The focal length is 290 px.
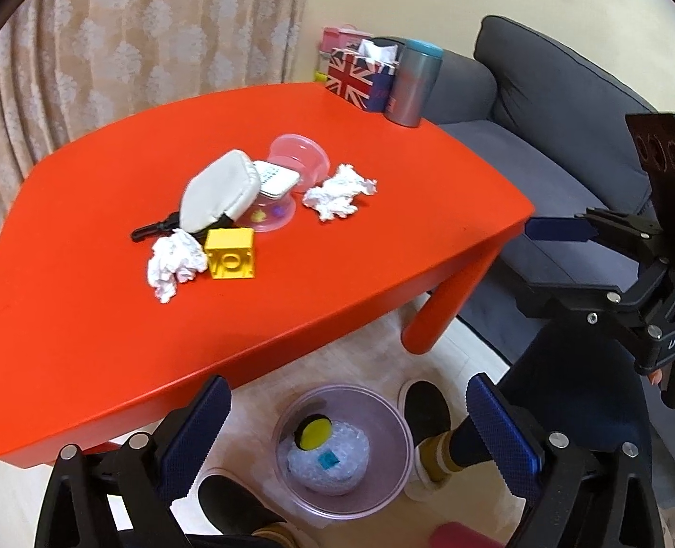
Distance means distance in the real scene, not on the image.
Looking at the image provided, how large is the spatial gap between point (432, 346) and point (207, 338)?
639 millimetres

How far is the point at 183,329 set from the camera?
17.2 cm

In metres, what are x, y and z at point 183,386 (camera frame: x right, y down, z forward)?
(-0.097, 0.068, 0.154)

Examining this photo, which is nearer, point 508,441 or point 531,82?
point 508,441

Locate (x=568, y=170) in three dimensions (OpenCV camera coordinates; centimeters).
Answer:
(76.5, -37.3, 71.5)

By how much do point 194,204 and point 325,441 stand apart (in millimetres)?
477

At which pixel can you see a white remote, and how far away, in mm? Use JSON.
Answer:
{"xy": [277, 179], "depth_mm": 236}

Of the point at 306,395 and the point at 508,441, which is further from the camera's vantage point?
the point at 306,395

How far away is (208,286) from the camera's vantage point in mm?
197

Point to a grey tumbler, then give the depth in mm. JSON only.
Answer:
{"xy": [415, 85], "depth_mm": 397}

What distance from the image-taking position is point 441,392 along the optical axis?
0.62 meters

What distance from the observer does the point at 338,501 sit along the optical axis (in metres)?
0.42

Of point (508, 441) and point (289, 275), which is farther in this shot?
point (289, 275)

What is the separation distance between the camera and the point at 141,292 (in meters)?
0.18

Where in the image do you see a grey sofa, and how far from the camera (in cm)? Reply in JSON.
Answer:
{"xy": [536, 119], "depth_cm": 71.3}

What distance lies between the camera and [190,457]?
0.07 meters

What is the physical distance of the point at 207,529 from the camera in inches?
14.78

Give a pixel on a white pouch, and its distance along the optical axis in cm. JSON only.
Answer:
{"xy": [219, 193], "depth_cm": 20.6}

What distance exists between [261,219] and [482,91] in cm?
90.1

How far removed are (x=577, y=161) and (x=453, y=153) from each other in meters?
0.67

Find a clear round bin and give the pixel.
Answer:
(343, 445)

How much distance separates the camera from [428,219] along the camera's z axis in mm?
287

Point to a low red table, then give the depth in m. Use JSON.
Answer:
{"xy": [107, 281], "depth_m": 0.183}
